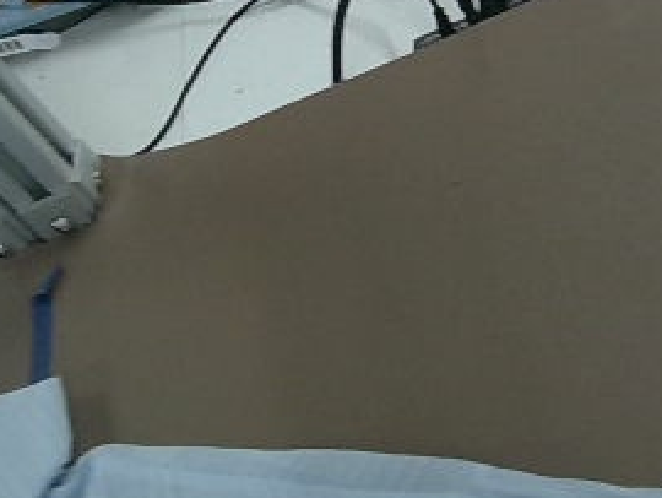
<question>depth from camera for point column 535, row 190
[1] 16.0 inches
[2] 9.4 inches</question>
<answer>1</answer>
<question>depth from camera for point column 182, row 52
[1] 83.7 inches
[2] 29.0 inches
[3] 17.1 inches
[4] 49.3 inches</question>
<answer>2</answer>
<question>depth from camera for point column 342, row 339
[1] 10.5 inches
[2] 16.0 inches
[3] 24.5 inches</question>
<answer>2</answer>
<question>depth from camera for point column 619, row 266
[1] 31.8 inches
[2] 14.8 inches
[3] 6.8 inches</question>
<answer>2</answer>
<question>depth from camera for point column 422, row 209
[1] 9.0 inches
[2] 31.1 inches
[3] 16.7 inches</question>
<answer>3</answer>
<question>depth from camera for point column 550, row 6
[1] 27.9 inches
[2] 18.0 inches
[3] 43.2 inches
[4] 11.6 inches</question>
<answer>2</answer>
